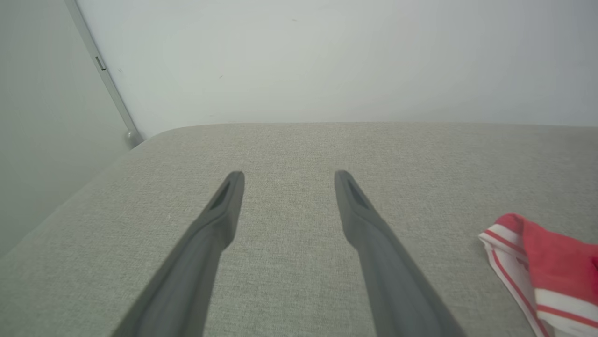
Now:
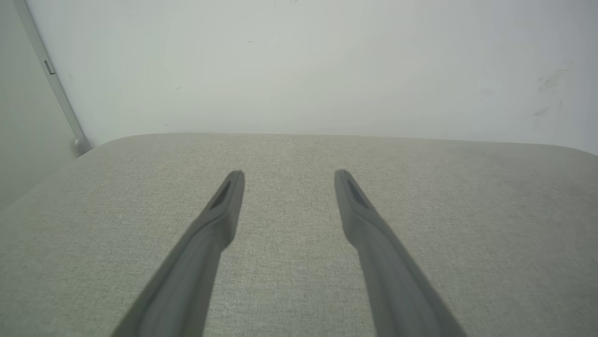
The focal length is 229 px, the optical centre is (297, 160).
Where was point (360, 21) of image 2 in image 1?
out of view
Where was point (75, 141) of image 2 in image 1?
[128, 134]
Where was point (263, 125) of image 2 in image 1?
[308, 113]
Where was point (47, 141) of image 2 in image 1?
[104, 135]
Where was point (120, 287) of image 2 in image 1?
hidden
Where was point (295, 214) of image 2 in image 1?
hidden
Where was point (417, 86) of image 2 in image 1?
[492, 60]
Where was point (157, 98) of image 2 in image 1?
[201, 88]
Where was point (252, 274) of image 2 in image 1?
[318, 299]
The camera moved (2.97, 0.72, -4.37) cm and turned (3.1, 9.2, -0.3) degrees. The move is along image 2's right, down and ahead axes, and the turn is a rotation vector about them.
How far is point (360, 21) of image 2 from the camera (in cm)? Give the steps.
Same point in image 1: out of view, so can't triangulate
Depth ≈ 54.1 cm
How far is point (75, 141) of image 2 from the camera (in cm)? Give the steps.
Same point in image 1: (128, 134)
Lens distortion: too large to triangulate
Depth ≈ 71.9 cm
